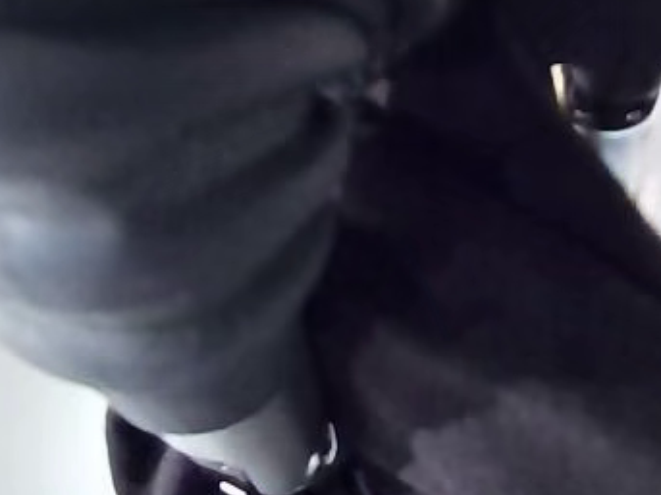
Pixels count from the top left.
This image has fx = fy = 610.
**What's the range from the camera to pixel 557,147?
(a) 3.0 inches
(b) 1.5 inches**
(a)

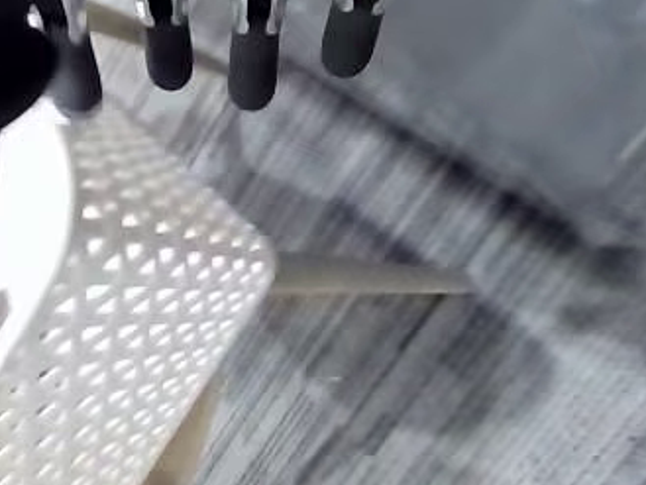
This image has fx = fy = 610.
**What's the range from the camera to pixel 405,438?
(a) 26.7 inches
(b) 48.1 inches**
(a)

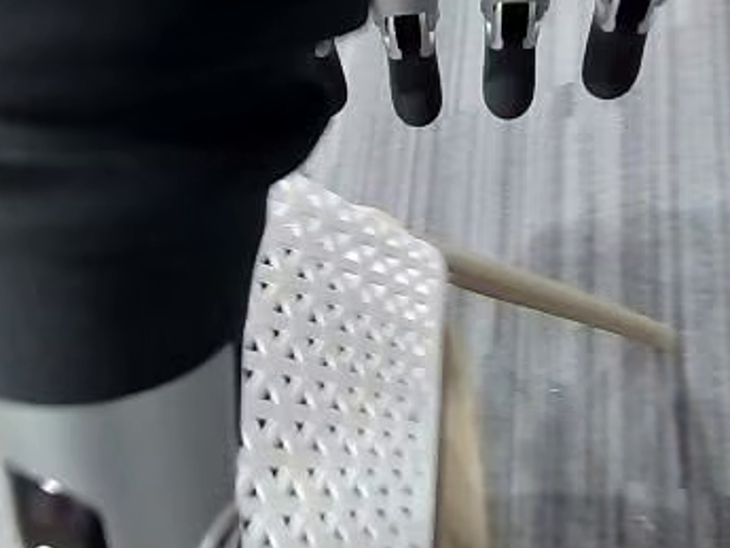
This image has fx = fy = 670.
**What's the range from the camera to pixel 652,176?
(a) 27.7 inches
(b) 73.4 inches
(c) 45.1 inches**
(a)

